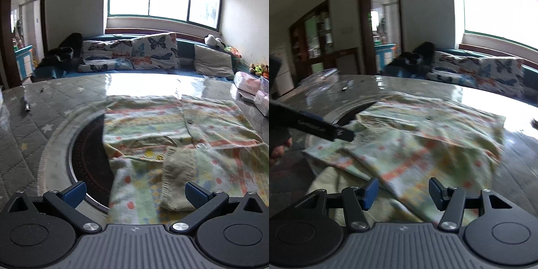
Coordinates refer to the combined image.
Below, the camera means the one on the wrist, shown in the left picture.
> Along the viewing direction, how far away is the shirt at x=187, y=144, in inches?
Roughly 9.6 in from the viewpoint.
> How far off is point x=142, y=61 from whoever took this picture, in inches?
Depth: 64.2 in.
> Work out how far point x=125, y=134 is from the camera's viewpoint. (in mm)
Estimated at 261 mm.
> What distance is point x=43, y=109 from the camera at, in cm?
It's about 32.0 cm away.
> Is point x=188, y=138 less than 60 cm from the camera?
Yes
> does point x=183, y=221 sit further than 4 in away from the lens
No
